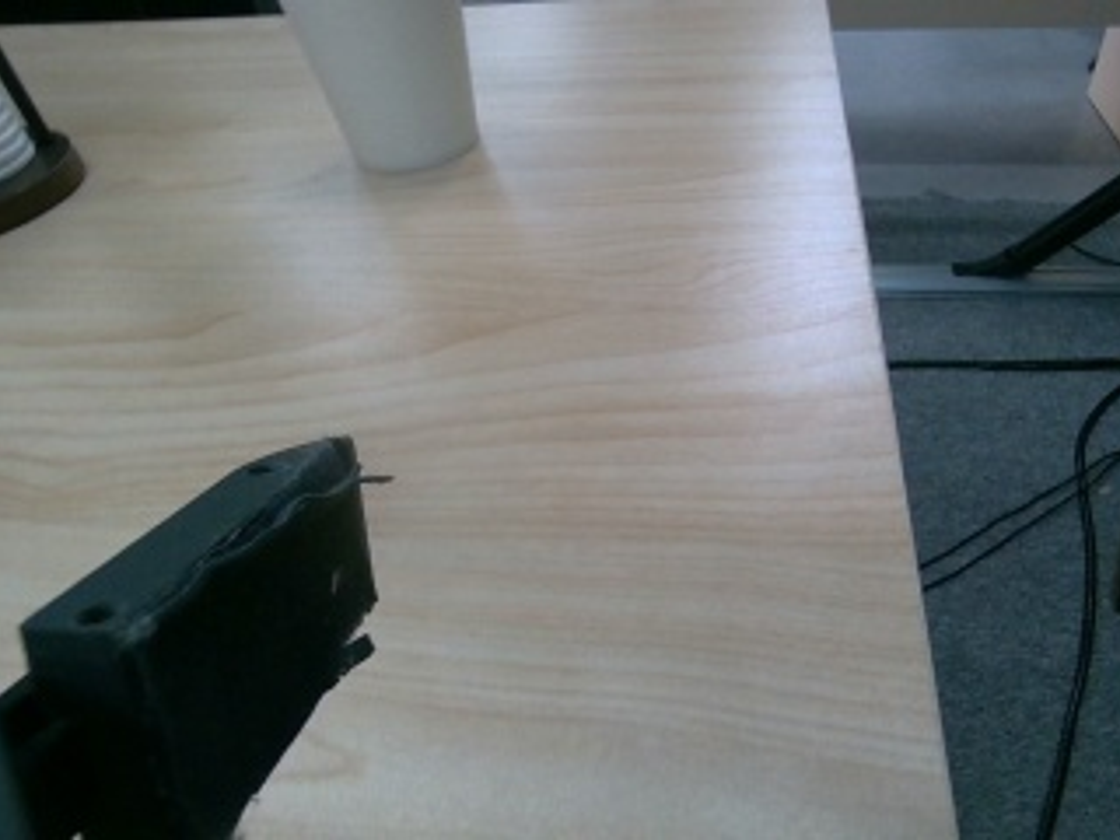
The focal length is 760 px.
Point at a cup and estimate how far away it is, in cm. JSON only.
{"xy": [383, 43], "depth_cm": 27.2}
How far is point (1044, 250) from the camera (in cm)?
129.4
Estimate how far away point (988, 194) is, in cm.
159.3
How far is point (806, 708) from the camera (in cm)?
13.3
